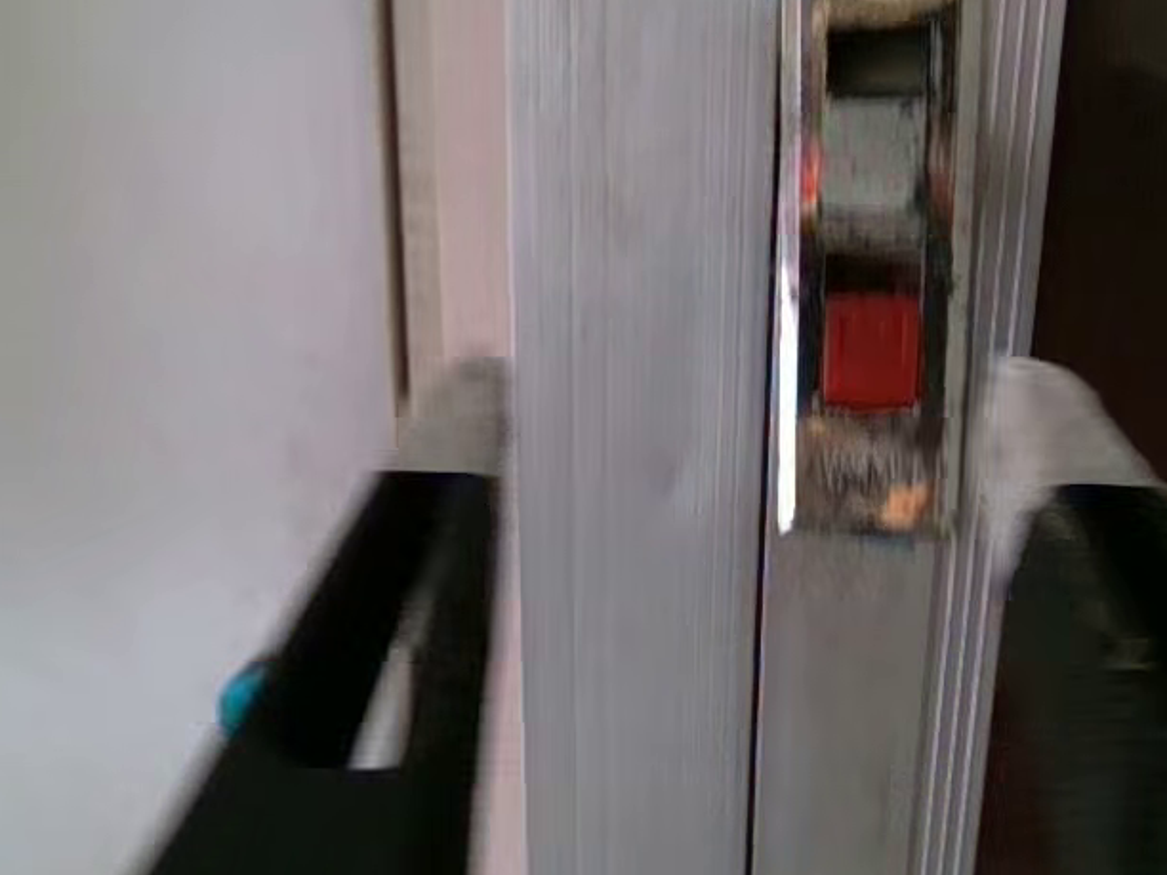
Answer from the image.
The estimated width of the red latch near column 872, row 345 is 0.011 meters.
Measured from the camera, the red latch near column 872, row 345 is 0.136 meters away.
